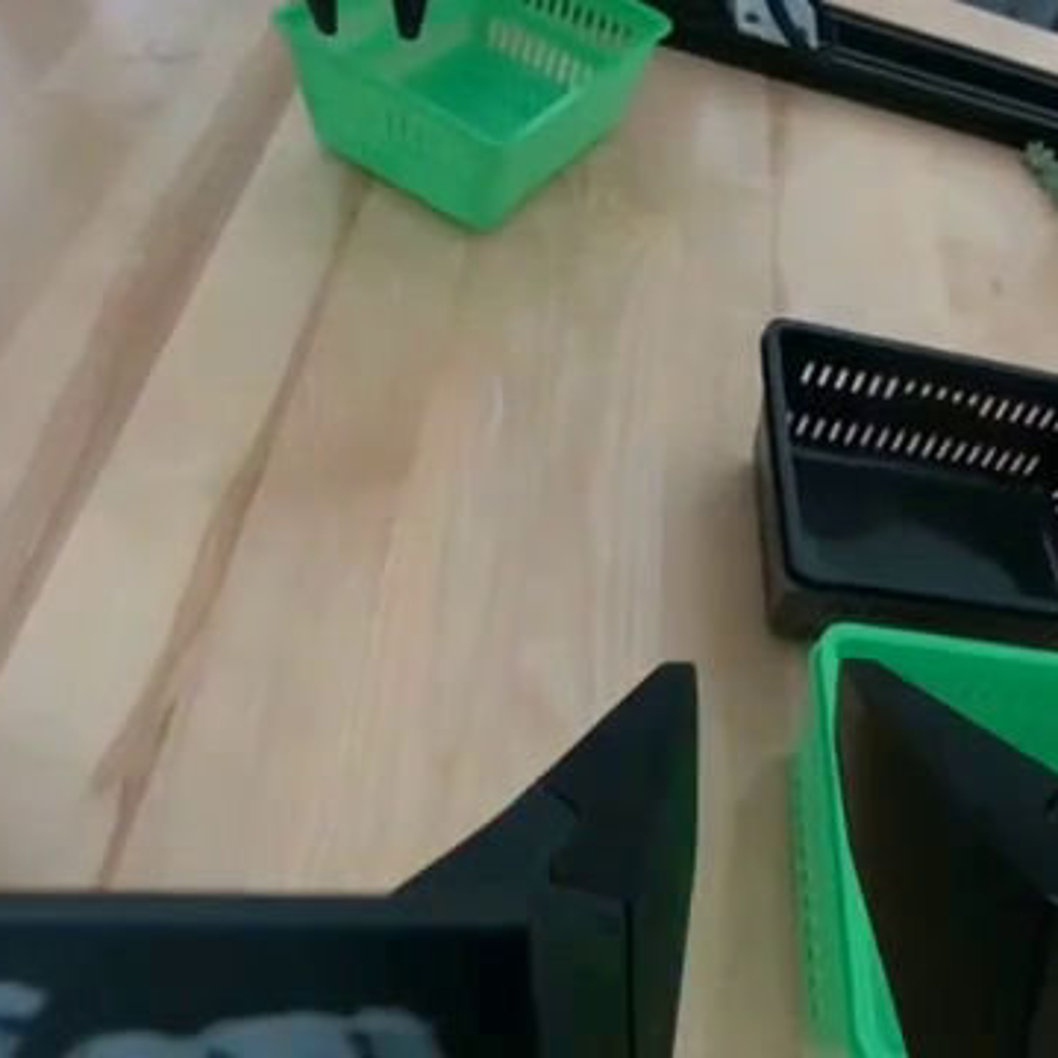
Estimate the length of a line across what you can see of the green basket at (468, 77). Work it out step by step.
Physical size ≈ 14.3 cm
Opposite edges: (310, 114), (621, 114)
Size in pixels = 621 - 310 = 311 px
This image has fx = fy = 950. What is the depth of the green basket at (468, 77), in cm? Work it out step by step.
Distance = focal length * physical size / size in pixels = 950 * 14.3 / 311 = 43.7 cm
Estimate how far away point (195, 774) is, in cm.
25.9
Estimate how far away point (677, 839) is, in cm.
7.7
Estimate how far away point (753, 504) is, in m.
0.368
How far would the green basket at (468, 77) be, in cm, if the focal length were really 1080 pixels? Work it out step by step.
Distance = focal length * physical size / size in pixels = 1080 * 14.3 / 311 = 49.7 cm
